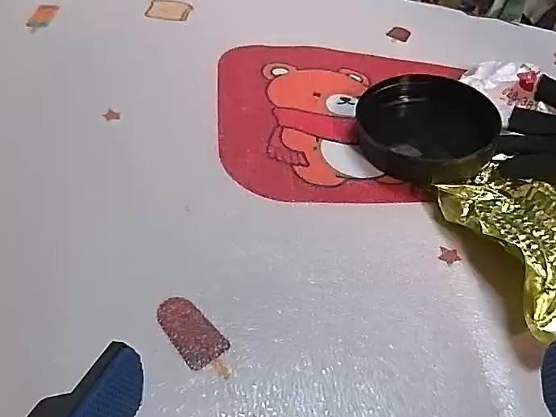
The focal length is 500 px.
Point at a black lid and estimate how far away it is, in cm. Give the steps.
Location: (429, 127)
Edges: (355, 116), (495, 144)
Size in pixels = √((495 − 355)² + (144 − 116)²) = 143 px
True size ≈ 9.2 cm
Distance = focal length × true size ÷ size in pixels = 500 × 9.2 ÷ 143 = 32.2 cm
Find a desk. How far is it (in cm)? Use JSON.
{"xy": [36, 189], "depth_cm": 22.9}
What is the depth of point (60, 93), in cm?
28.7
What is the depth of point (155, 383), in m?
0.179
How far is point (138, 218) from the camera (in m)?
0.235
